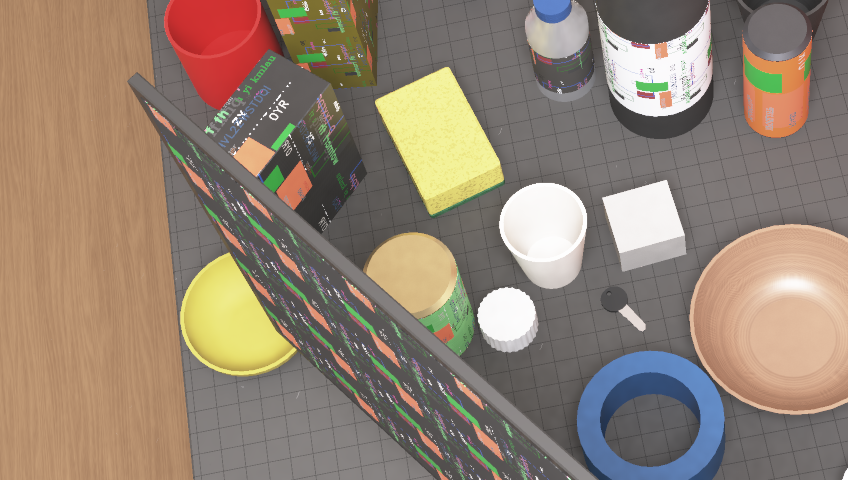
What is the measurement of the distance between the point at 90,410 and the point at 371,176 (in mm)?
1057

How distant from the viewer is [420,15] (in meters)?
1.692

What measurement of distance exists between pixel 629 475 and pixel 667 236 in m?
0.205

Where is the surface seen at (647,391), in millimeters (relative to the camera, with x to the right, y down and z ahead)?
(176, 119, 1503)

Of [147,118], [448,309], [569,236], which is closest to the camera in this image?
[448,309]

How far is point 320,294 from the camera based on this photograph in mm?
1131

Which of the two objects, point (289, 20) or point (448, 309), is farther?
point (289, 20)

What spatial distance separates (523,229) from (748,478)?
268 millimetres

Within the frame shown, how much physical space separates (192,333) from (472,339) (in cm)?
23.0

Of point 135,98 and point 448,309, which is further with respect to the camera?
point 135,98

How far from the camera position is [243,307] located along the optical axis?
5.227 ft

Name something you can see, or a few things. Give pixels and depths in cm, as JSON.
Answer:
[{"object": "box", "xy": [292, 138], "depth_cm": 148.5}, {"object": "cup", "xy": [545, 233], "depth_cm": 157.2}]

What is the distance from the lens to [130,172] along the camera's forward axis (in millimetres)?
2714

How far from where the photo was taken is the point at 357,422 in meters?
1.538

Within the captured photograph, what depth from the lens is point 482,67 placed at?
65.33 inches

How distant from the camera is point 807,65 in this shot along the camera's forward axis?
4.917 ft

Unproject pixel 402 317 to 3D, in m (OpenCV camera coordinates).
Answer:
(-0.011, 0.041, 1.002)

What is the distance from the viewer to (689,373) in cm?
146.0
